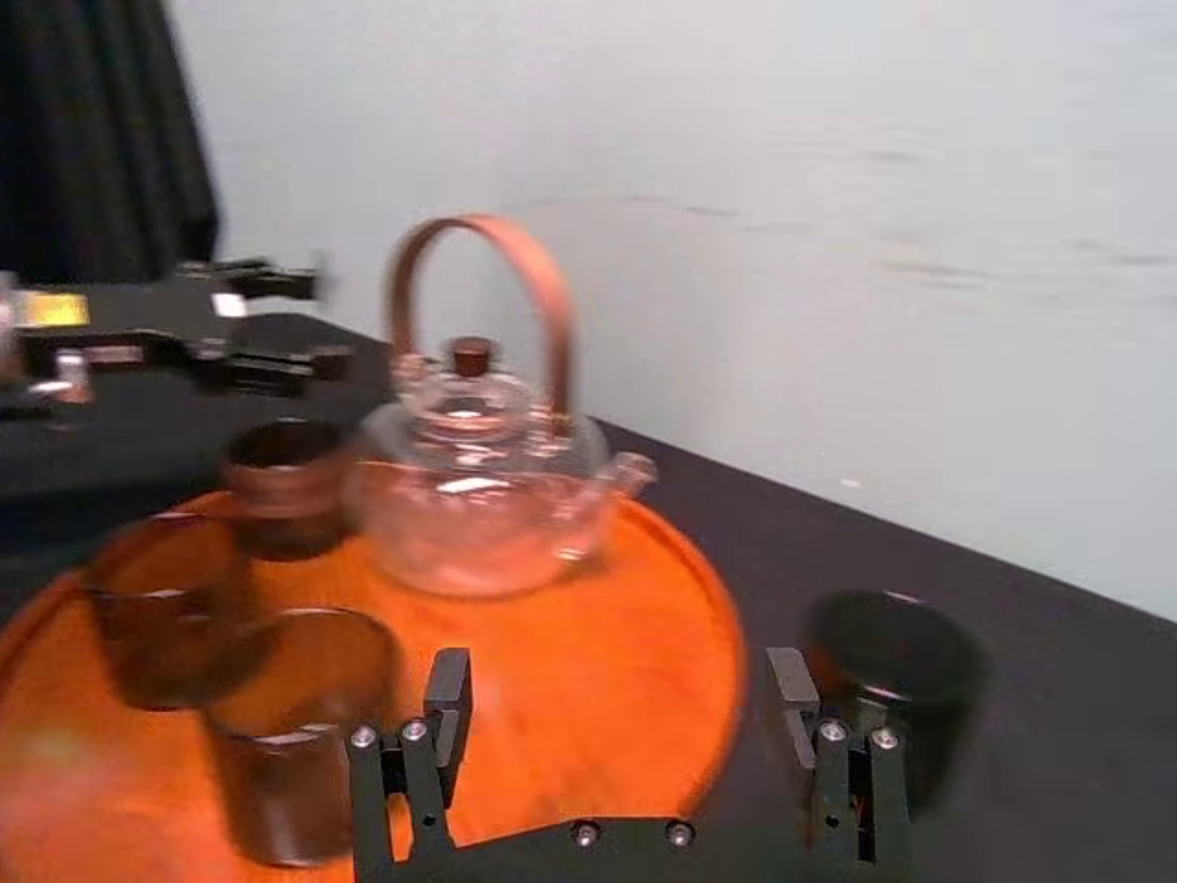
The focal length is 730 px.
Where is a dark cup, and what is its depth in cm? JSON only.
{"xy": [287, 532], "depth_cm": 39.3}
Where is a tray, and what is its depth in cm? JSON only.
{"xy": [607, 670], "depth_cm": 33.1}
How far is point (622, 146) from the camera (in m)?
0.529
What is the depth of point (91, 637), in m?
0.336
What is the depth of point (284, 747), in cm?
21.0
